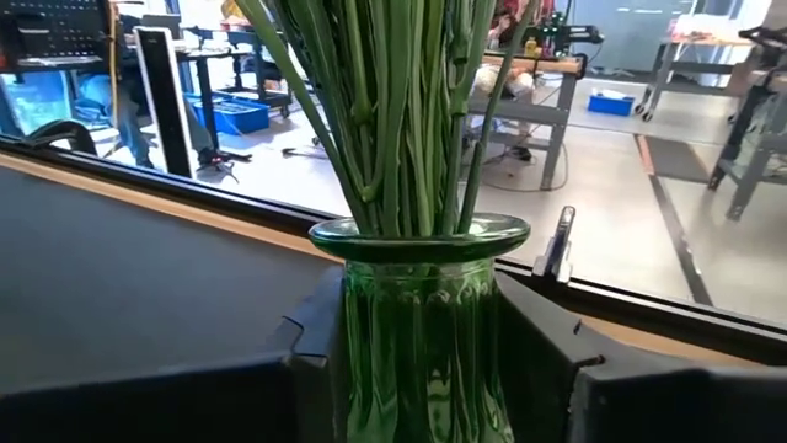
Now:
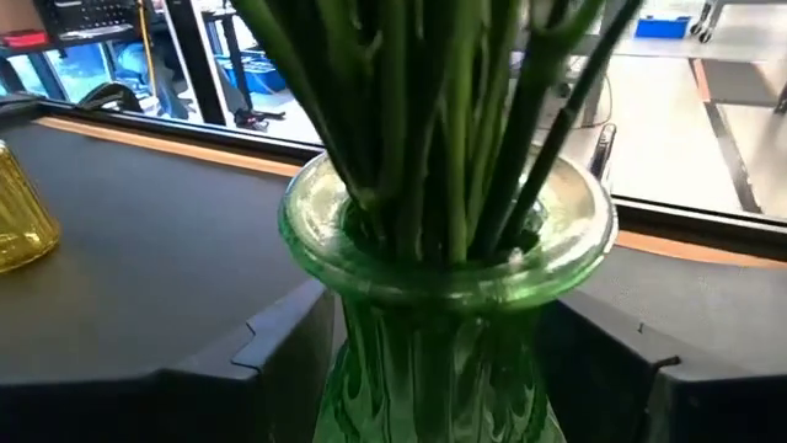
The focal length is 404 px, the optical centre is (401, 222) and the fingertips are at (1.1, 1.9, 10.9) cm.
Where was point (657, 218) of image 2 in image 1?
[612, 304]
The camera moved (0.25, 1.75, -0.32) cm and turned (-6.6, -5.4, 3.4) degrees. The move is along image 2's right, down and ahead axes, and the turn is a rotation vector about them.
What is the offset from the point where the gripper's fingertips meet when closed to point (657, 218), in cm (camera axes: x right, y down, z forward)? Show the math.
In image 1: (612, 304)
Lens distortion: small
With the camera's turn undone = (612, 304) rotated by (6.6, 5.4, -3.4) degrees = (663, 245)
Disparity in y = 245 - 218 = 27 px
Pixels from centre = 245 - 222 = 23 px
Depth = (focal length * move down - pixels from centre * move ahead) / disparity = (404 * 1.75 - 23 * (-0.32)) / 27 = (707 - (-7.36)) / 27 = 714.36 / 27 = 26.5 cm
Right of the camera: about 17.0 cm
Down from the camera: about -0.2 cm
From the fingertips = (right, down, depth) - fingertips = (17.0, -0.2, 26.5) - (1.1, 1.9, 10.9) = (15.9, -2.1, 15.6) cm
Between the fingers? no
